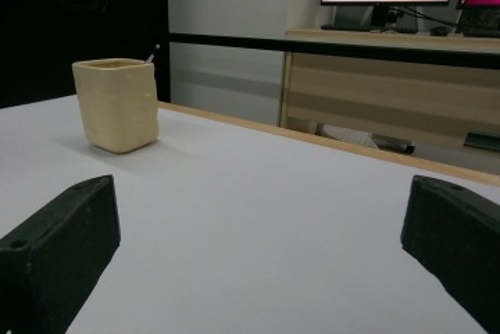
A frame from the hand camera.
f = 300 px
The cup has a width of 0.10 m.
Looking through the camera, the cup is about 0.36 m away.
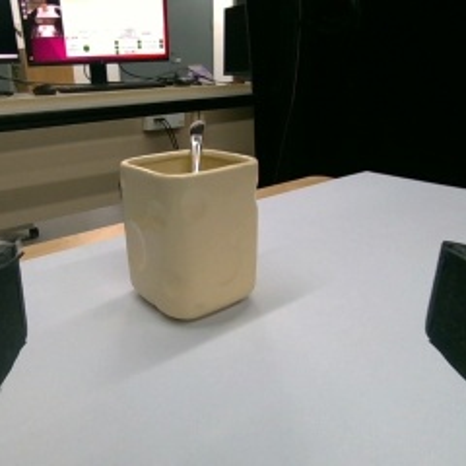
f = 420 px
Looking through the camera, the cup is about 0.27 m away.
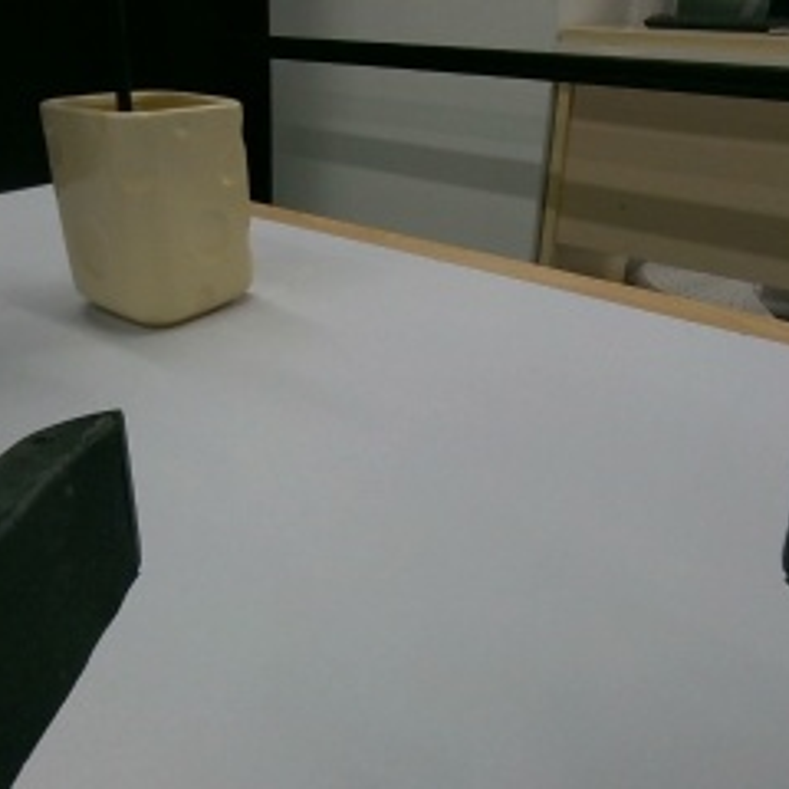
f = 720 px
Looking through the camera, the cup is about 0.34 m away.
